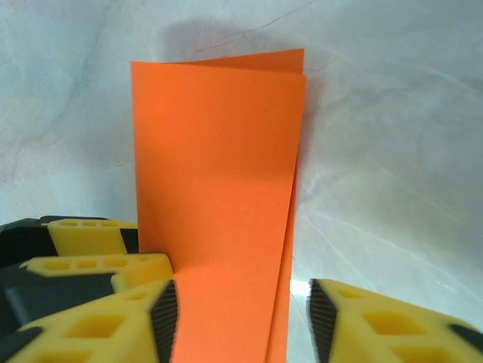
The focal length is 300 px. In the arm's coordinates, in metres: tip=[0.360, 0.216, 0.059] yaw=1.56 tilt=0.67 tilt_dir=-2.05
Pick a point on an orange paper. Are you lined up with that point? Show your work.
Orange paper: pixel (216, 121)
Where the gripper would land, going straight down: (305, 245)
Error right in the image ≈ -0.039 m
Error up in the image ≈ 0.056 m
Image right, in the arm's axes = (cos(yaw), sin(yaw)) = (cos(1.56), sin(1.56)) = (0.011, 1.000)
Image up, in the arm's axes = (-sin(yaw), cos(yaw)) = (-1.000, 0.011)
Move = error right × image right + error up × image up = -0.039 × (0.011, 1.000) + 0.056 × (-1.000, 0.011) = (-0.056, -0.038) m
Target = tip + move = (0.360, 0.216) + (-0.056, -0.038) = (0.304, 0.178) m
Distance to move = √((-0.056)² + (-0.038)²) = 0.068 m
Lined up (within 0.02 m)? 0.068 ≥ 0.02, so no
